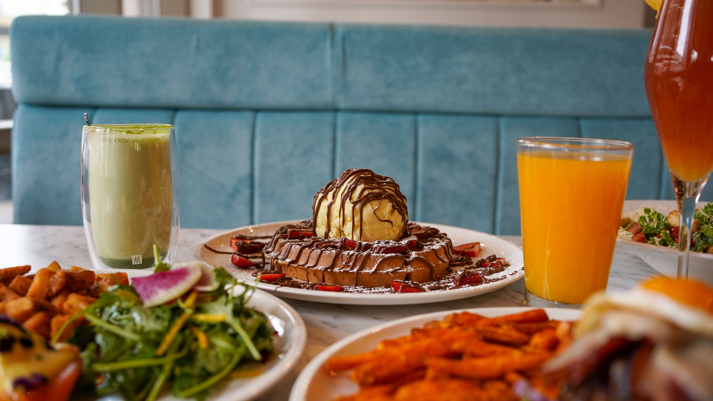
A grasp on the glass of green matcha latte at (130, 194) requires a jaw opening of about 8 centimeters.
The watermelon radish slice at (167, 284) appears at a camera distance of 42 centimeters.
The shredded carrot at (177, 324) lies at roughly 40 centimeters from the camera.
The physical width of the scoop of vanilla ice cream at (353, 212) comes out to 6 centimeters.
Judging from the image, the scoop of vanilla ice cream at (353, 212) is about 9 centimeters long.
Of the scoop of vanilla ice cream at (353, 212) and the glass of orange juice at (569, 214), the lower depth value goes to the glass of orange juice.
